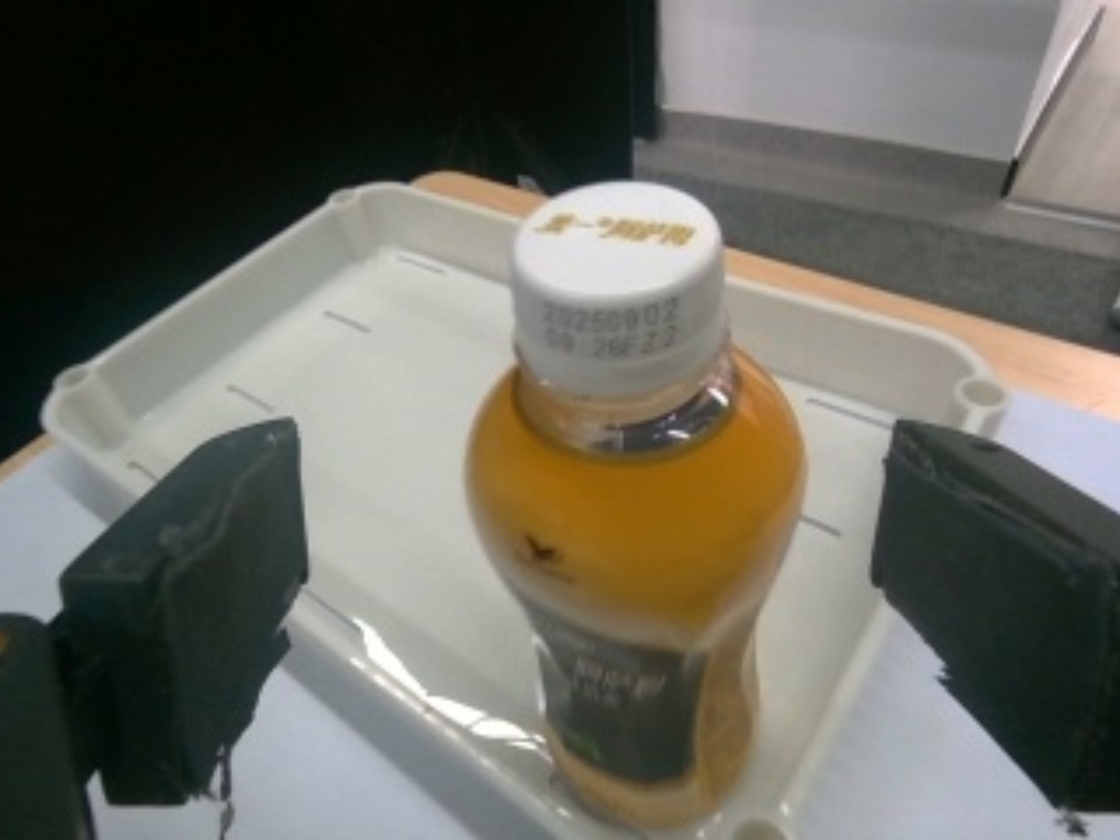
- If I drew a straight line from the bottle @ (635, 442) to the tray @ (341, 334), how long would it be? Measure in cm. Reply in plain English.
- approx 28.9 centimeters
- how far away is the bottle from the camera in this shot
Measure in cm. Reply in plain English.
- The bottle sits about 11.4 centimeters away.
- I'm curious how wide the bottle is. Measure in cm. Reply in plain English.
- Something like 5.5 centimeters.
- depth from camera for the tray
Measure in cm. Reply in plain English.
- I'd say 37.8 centimeters.
